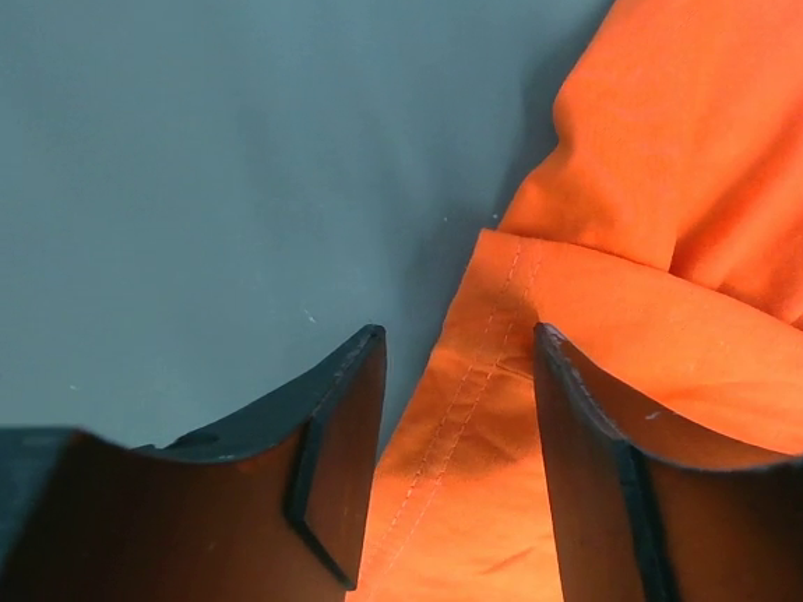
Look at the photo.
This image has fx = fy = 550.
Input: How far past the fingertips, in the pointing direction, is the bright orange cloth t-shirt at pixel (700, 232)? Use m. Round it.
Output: Around 0.03 meters.
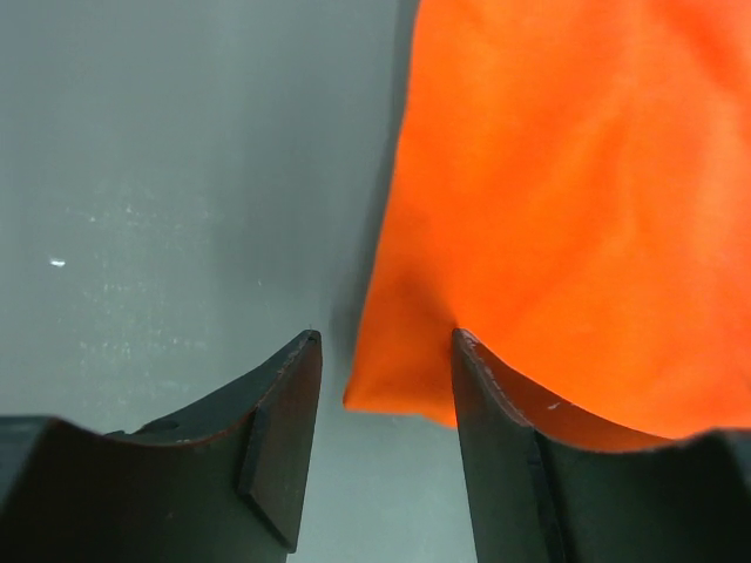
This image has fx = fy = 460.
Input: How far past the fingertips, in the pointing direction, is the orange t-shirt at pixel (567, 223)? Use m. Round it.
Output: Around 0.03 meters.
